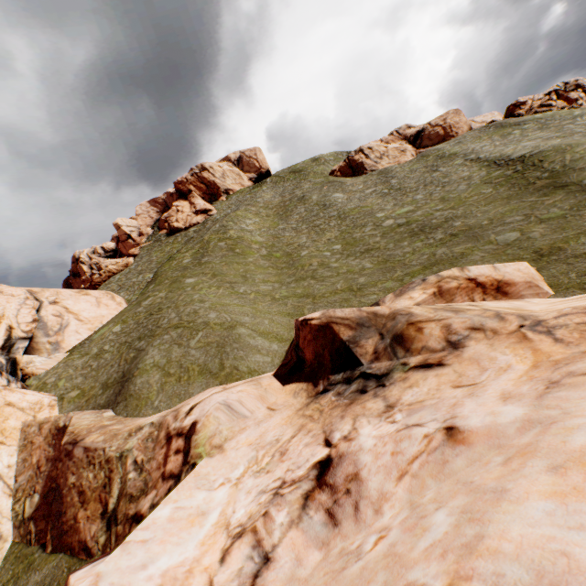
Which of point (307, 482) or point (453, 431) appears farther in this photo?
point (307, 482)

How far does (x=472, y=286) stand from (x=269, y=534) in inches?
449

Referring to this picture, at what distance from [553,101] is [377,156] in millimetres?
25213

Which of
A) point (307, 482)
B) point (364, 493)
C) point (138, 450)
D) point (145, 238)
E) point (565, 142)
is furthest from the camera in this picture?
point (145, 238)

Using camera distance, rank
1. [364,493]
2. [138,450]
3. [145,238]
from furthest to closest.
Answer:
[145,238] → [138,450] → [364,493]

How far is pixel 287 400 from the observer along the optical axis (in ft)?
35.8

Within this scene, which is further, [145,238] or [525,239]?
[145,238]

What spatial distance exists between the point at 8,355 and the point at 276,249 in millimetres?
23738

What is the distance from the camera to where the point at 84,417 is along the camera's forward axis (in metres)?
13.4

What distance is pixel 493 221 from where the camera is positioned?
1991cm

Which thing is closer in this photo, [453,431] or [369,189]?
[453,431]

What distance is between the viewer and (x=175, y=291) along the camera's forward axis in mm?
24875

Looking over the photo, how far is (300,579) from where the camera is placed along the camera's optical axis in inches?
174

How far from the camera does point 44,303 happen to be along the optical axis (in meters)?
24.4

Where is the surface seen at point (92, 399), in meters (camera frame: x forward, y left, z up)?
(16.41, 11.20, -5.97)

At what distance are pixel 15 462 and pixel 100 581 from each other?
43.1ft

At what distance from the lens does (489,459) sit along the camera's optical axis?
3926 mm

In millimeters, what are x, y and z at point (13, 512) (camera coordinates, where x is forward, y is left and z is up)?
(11734, 11203, -8782)

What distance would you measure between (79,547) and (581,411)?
13.5 m

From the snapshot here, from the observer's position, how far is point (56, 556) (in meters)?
9.61

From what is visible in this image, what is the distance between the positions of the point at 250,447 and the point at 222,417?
1.64m

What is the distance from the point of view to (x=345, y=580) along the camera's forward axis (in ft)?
11.6

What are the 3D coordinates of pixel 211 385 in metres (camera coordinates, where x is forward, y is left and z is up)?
(13.70, 3.79, -4.30)
